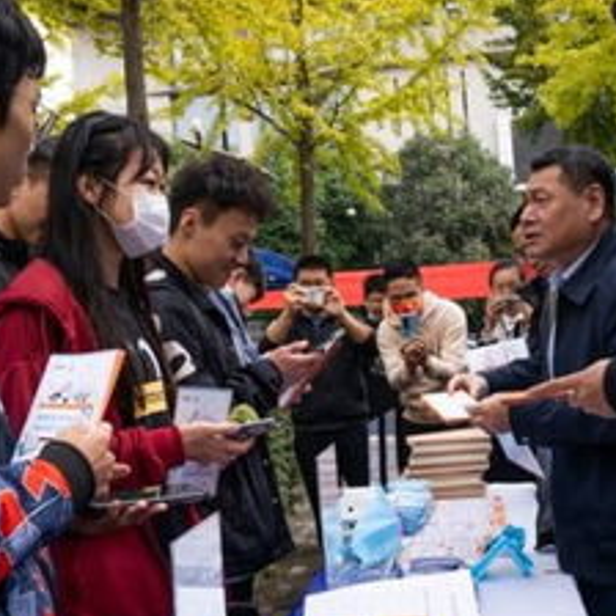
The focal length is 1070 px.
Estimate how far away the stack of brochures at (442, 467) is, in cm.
347.5
